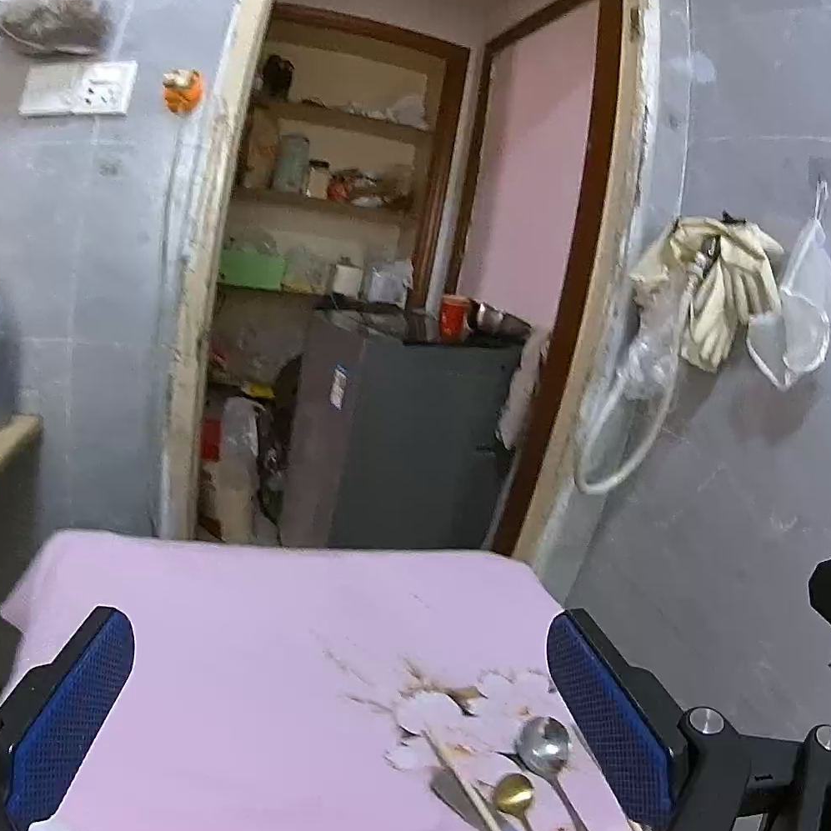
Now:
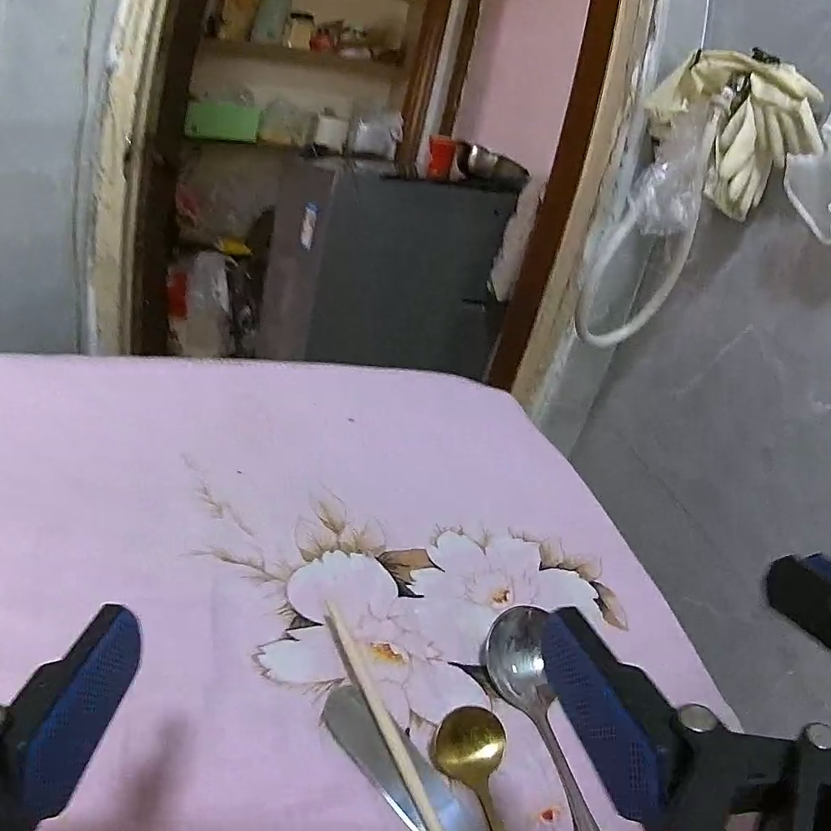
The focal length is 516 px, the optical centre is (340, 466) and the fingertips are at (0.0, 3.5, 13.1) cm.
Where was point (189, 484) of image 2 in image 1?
[318, 650]
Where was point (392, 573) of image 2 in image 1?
[457, 702]
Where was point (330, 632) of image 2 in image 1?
[426, 739]
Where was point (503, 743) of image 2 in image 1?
[533, 792]
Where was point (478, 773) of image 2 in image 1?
[520, 808]
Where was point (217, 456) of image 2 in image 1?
[330, 627]
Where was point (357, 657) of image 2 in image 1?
[444, 752]
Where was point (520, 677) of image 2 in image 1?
[540, 756]
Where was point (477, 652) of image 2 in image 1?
[512, 745]
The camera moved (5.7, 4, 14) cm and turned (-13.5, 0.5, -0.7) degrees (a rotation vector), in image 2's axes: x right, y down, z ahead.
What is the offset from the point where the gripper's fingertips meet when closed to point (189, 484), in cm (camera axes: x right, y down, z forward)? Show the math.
Match in image 1: (318, 650)
Lens distortion: small
With the camera's turn undone = (318, 650) rotated by (13.5, -0.5, 0.7) degrees = (313, 521)
Parallax in x = 313 - 189 = 124 px
Pixels from centre = 313 - 340 = -27 px
Depth = (focal length · move right - pixels from centre · move ahead) / parallax = (516 · 5.7 - (-27) · 14) / 124 = (2941.2 - (-378)) / 124 = 3319.2 / 124 = 26.8 cm
Right of the camera ≈ -8.1 cm
Down from the camera ≈ 1.0 cm
Offset = (right, down, depth) - fingertips = (-8.1, 1.0, 26.8) - (0.0, 3.5, 13.1) = (-8.1, -2.5, 13.7) cm
Would the fingertips close on that exact spot? no
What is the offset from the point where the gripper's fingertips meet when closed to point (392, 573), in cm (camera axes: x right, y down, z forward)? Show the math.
Match in image 1: (457, 702)
Lens distortion: too large to triangulate
Depth ≈ 23.9 cm
Right of the camera = (x - centre x) · depth / focal length = (392 - 340) · 23.9 / 516 = 2.4 cm
Down from the camera = (y - centre y) · depth / focal length = (573 - 466) · 23.9 / 516 = 5.0 cm
Offset = (right, down, depth) - fingertips = (2.4, 5.0, 23.9) - (0.0, 3.5, 13.1) = (2.4, 1.5, 10.8) cm
Would the fingertips close on that exact spot? no
